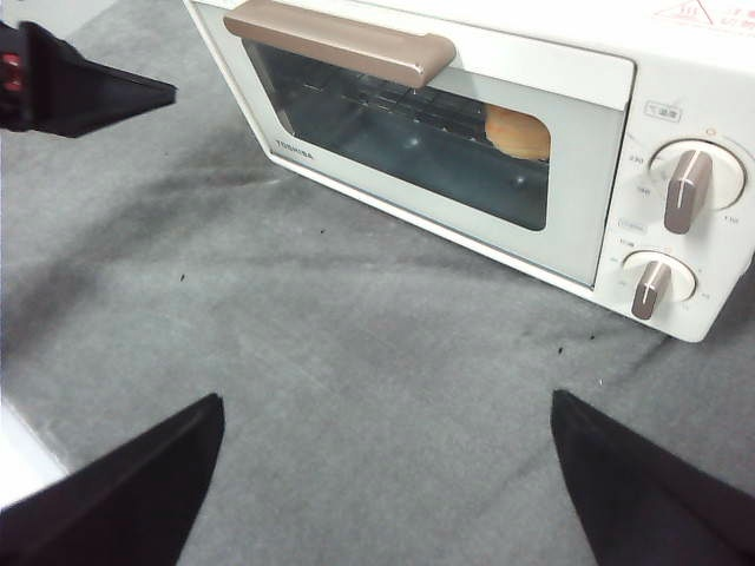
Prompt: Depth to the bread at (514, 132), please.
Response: 30.1 centimeters.

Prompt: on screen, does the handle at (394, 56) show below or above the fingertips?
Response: Above.

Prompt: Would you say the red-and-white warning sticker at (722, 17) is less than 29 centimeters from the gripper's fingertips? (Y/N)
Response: Y.

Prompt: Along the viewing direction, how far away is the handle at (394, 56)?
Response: 24.3 centimeters.

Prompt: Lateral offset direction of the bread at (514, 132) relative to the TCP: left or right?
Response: Right.

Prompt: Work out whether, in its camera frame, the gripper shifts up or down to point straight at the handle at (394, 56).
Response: Up.

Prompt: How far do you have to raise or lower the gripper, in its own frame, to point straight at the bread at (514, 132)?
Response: Up 4.2 centimeters.

